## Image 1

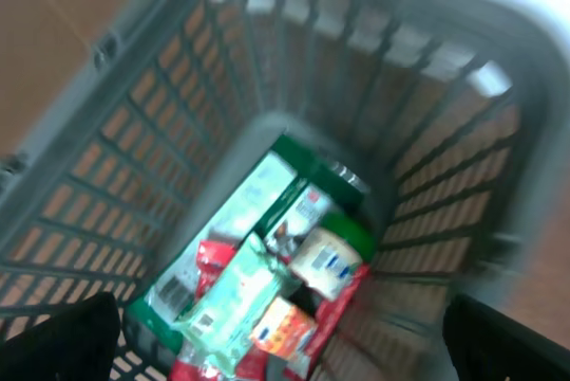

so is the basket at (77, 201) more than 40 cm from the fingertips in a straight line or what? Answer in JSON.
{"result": false}

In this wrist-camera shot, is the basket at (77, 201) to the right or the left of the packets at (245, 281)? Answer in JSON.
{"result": "left"}

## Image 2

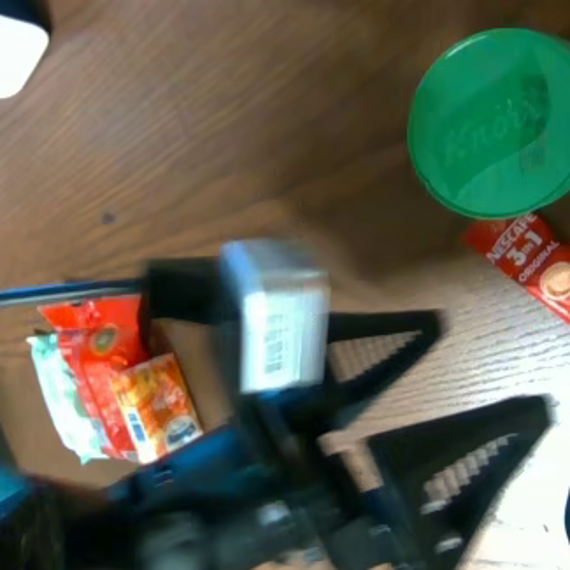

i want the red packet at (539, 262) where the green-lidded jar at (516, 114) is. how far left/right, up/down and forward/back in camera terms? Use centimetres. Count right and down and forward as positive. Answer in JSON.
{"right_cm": -4.4, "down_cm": -4.3, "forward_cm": -8.5}

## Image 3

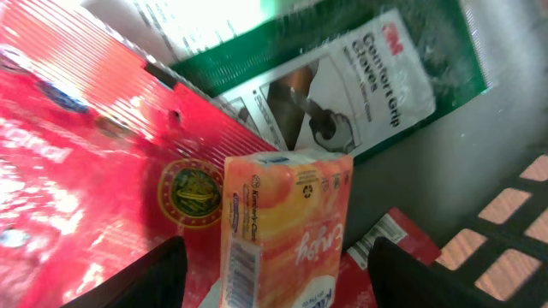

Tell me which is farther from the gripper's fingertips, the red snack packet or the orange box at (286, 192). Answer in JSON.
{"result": "red snack packet"}

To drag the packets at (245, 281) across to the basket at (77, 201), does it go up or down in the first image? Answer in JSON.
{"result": "up"}

